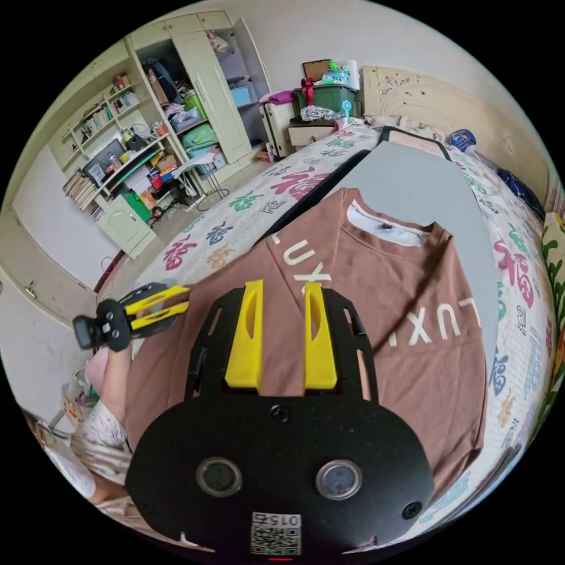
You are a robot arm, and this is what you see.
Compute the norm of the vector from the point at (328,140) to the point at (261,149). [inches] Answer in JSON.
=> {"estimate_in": 89.6}
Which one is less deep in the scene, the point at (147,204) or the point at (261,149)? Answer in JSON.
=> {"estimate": "point at (147,204)"}
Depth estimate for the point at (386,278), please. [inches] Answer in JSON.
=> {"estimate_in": 12.8}
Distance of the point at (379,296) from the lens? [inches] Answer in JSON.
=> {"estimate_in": 12.2}
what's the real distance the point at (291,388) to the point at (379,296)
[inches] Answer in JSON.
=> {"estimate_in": 9.8}
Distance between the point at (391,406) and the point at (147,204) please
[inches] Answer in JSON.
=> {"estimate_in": 132.3}
